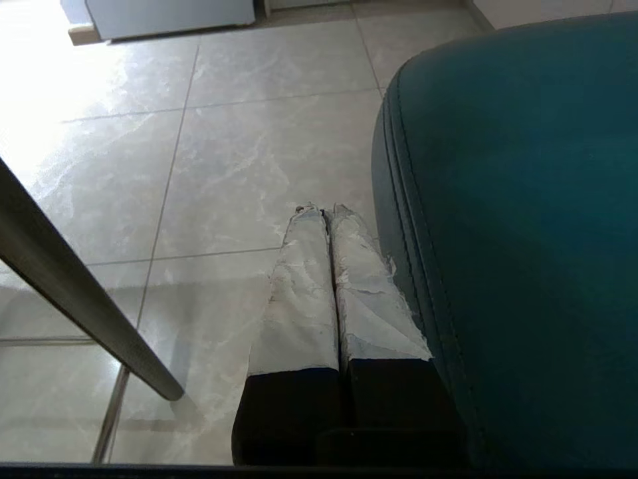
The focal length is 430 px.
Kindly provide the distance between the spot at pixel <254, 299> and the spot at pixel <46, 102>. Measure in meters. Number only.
1.04
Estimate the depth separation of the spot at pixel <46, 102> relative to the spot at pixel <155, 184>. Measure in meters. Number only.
0.24
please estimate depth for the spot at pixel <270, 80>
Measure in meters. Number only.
1.39
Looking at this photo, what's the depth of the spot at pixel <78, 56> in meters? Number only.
1.49
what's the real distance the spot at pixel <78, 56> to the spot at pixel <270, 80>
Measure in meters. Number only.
0.72
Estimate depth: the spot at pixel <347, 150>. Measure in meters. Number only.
1.17
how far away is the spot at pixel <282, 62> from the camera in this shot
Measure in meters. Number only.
1.46
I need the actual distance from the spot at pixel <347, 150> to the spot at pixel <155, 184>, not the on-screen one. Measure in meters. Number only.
0.51
